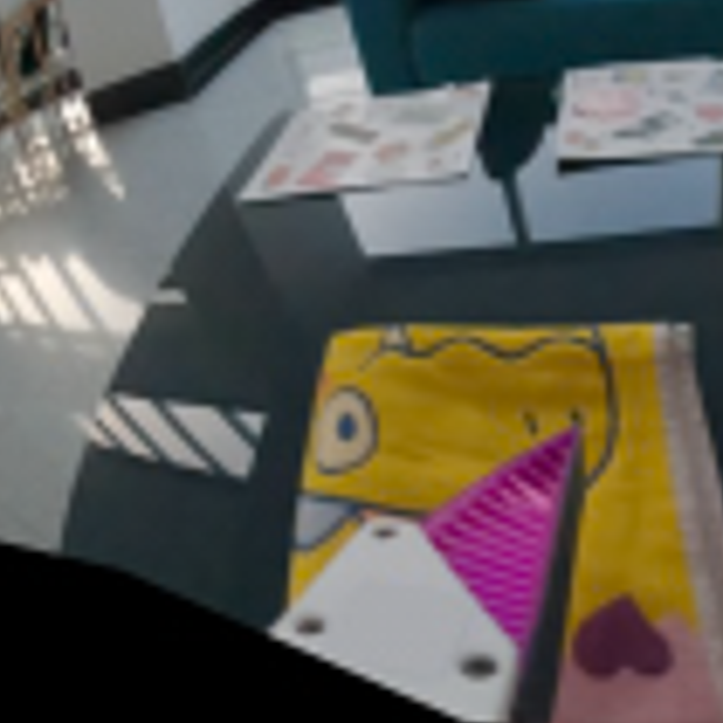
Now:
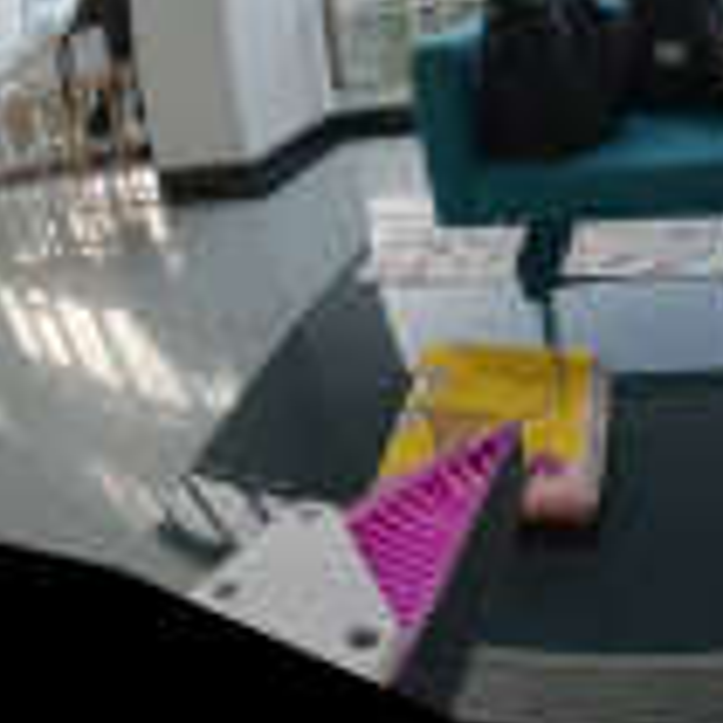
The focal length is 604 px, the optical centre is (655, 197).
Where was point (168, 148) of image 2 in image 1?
[93, 67]
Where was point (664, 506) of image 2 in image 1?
out of view
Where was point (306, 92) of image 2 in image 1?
out of view
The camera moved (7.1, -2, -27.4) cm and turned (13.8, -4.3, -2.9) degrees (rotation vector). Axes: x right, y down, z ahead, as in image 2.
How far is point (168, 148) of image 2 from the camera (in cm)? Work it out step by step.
Match in image 1: (93, 67)
Lens distortion: too large to triangulate
Depth by eye ≈ 232.5 cm
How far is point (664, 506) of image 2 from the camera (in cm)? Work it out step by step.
Match in image 1: out of view, so can't triangulate
Depth by eye ≈ 39.2 cm
